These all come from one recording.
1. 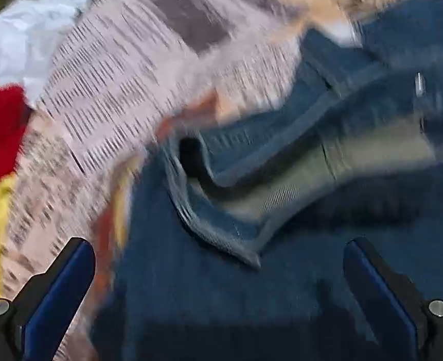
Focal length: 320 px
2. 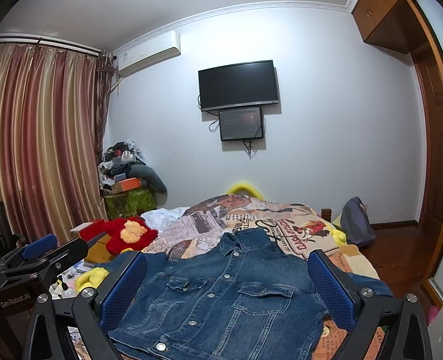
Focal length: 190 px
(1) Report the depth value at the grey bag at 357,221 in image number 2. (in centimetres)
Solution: 138 centimetres
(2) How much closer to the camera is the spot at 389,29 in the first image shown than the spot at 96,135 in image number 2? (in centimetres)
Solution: 174 centimetres
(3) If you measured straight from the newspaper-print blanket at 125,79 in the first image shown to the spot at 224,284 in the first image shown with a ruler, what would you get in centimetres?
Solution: 25 centimetres
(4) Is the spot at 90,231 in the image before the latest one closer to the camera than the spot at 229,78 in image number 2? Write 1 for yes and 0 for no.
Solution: 1
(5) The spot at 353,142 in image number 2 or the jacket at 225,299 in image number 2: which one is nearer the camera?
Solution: the jacket at 225,299 in image number 2
